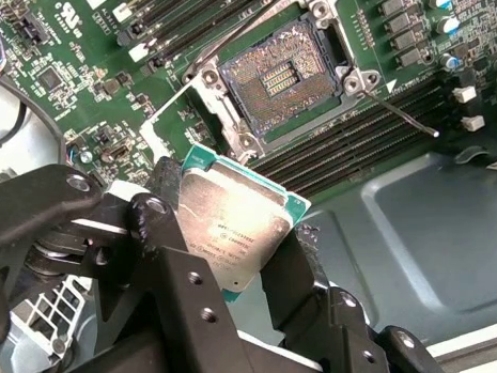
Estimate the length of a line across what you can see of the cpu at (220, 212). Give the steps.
True span ≈ 4.2 cm
Edges: (180, 181), (273, 254)
Span in pixels = √((273 - 180)² + (254 - 181)²) = 118 px
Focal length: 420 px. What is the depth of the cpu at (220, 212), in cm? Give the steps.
Distance from the camera = focal length · true span / span in pixels = 420 · 4.2 / 118 = 14.9 cm
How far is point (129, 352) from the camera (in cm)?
7.5
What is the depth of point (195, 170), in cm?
13.8
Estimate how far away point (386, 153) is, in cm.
27.6
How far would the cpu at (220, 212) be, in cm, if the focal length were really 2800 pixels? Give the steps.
Distance from the camera = focal length · true span / span in pixels = 2800 · 4.2 / 118 = 99.7 cm
